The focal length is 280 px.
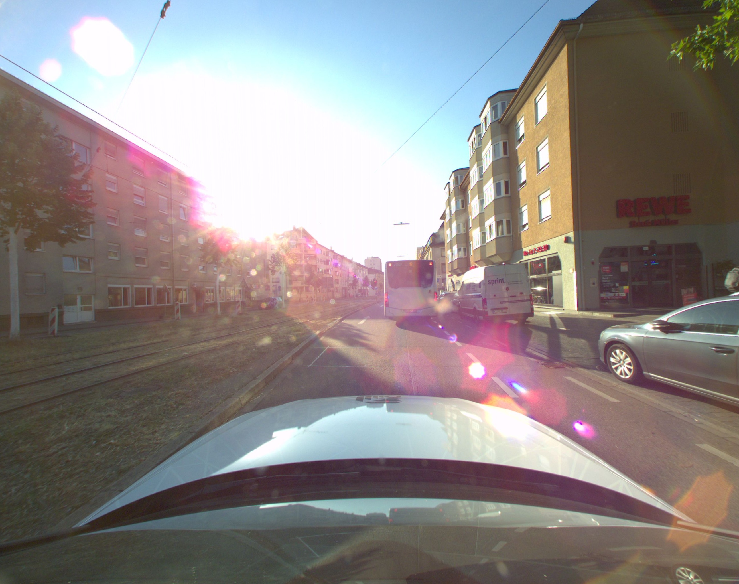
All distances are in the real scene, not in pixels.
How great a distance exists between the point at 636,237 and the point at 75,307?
34.0 m

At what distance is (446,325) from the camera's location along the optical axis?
41.0 feet

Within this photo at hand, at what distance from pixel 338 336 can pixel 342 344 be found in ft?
5.70

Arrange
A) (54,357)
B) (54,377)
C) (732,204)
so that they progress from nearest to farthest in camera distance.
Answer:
1. (54,377)
2. (54,357)
3. (732,204)

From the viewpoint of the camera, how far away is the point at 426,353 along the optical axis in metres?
6.99

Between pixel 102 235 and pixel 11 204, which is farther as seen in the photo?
pixel 102 235

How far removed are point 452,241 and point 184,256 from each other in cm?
3118

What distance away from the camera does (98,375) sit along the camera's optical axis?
5.58 m

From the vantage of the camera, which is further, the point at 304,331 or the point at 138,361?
the point at 304,331

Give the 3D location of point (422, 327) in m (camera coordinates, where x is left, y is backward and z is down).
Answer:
(-2.10, -12.17, 1.60)

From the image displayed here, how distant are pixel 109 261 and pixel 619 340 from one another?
30378mm

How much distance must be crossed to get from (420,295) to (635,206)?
10.5 m

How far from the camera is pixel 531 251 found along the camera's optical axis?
1686 centimetres

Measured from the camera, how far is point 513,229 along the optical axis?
762 inches

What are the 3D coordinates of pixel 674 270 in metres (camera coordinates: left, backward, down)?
(-15.02, -13.84, -0.99)

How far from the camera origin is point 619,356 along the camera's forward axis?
4432 mm

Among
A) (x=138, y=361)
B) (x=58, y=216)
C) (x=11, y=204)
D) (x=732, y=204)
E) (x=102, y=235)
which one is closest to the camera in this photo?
(x=138, y=361)

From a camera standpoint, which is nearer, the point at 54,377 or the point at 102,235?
the point at 54,377

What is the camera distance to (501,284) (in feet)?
35.9

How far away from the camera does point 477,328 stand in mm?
11460

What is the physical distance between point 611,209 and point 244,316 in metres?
22.7

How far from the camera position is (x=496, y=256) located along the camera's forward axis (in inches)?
812

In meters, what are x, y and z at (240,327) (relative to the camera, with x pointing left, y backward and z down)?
(6.72, -13.90, 1.83)
